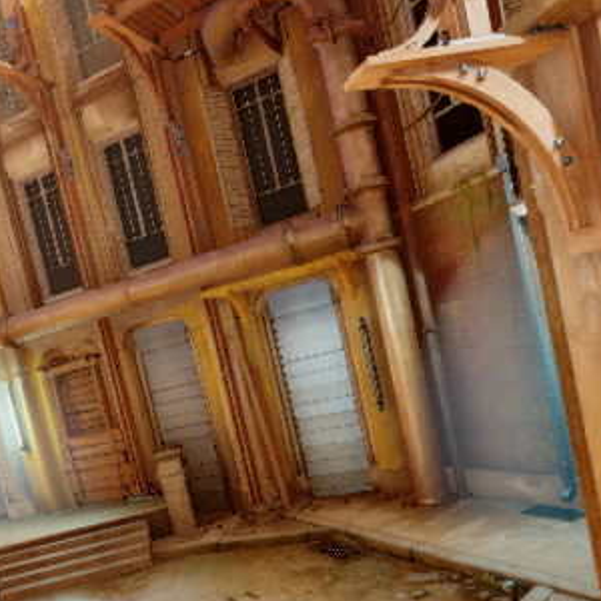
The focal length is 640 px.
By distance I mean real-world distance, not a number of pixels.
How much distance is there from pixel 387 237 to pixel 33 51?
8.11 meters

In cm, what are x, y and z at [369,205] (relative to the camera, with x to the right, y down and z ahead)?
(95, -130, 1010)

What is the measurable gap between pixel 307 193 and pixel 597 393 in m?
8.17

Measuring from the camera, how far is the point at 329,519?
10.1 metres

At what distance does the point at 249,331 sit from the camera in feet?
39.2

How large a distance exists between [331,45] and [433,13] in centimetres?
666

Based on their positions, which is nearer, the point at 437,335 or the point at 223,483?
the point at 437,335

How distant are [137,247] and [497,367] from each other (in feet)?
24.7

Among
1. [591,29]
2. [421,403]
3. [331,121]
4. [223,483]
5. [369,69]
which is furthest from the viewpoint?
[223,483]

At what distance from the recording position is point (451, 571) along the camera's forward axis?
756 centimetres

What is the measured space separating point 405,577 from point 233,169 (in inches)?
304

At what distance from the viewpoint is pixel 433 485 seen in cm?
983

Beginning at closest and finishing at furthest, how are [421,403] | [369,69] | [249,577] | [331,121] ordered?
[369,69], [249,577], [421,403], [331,121]

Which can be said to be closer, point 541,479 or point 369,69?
point 369,69

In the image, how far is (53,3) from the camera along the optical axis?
13.4m

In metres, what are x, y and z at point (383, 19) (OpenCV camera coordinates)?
(1.12, -4.01, 10.60)

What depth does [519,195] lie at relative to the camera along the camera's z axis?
8.39 meters

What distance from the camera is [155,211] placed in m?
13.1

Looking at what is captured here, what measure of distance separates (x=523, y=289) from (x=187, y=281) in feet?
17.5

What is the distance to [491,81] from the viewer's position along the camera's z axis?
3979mm

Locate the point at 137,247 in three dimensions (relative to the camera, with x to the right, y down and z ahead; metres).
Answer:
(-3.42, -1.02, 13.25)

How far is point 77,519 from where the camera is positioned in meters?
11.8

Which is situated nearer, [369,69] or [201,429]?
[369,69]
